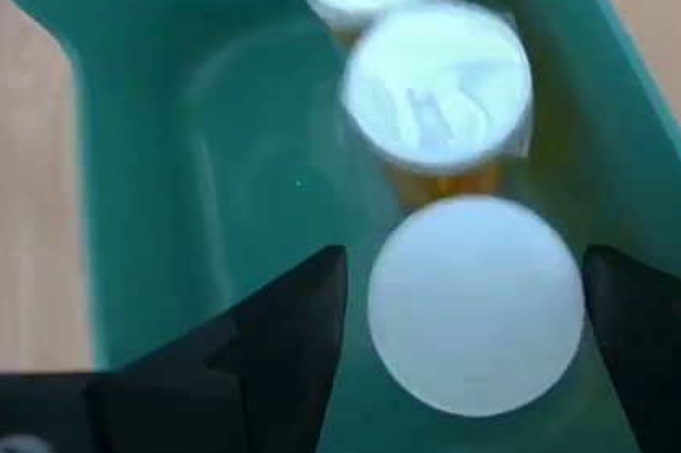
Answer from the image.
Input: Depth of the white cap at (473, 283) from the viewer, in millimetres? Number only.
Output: 108
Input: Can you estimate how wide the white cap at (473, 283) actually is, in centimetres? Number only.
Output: 4.4
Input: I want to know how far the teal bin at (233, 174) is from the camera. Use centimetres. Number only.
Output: 20.0
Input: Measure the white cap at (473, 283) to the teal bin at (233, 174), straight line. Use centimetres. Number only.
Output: 12.4
